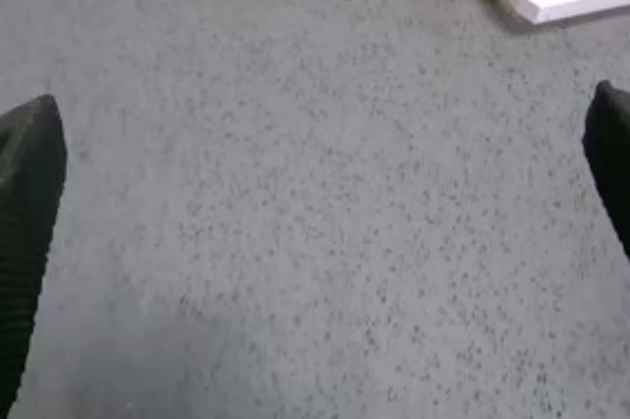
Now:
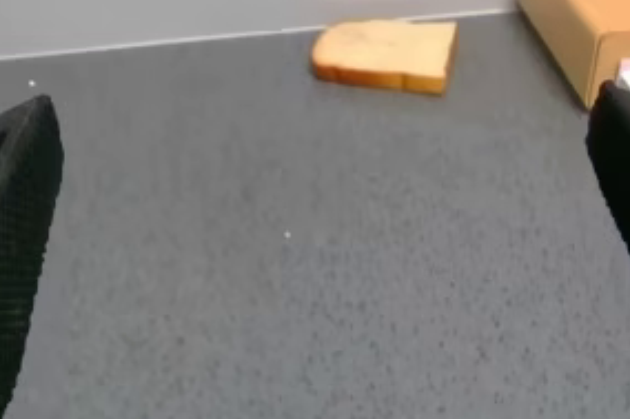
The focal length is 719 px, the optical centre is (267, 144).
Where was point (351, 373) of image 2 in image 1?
[233, 388]
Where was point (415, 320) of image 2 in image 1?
[296, 305]
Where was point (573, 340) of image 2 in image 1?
[462, 307]
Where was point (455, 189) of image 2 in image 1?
[324, 118]
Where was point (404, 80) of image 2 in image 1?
out of view
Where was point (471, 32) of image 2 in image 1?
out of view
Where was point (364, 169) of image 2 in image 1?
[218, 99]
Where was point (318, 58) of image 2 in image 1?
out of view
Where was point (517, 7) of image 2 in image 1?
out of view
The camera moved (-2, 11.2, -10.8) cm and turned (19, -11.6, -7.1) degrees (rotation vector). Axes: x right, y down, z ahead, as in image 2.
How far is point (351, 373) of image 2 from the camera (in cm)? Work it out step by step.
Same point in image 1: (233, 388)
Lens distortion: small
Corrected for the turn = (233, 388) rotated by (-19, 11.6, 7.1) degrees = (335, 706)
Disparity in y = 706 - 373 = 333 px
Pixels from centre = 706 - 144 = 562 px
Depth = (focal length * move down - pixels from centre * move ahead) / disparity = (719 * 11.2 - 562 * (-10.8)) / 333 = (8052.8 - (-6069.6)) / 333 = 14122.4 / 333 = 42.4 cm
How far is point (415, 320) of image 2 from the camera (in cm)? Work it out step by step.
Same point in image 1: (296, 305)
Lens distortion: small
Corrected for the turn = (296, 305) rotated by (-19, 11.6, 7.1) degrees = (421, 609)
Disparity in y = 609 - 320 = 289 px
Pixels from centre = 609 - 144 = 465 px
Depth = (focal length * move down - pixels from centre * move ahead) / disparity = (719 * 11.2 - 465 * (-10.8)) / 289 = (8052.8 - (-5022)) / 289 = 13074.8 / 289 = 45.2 cm
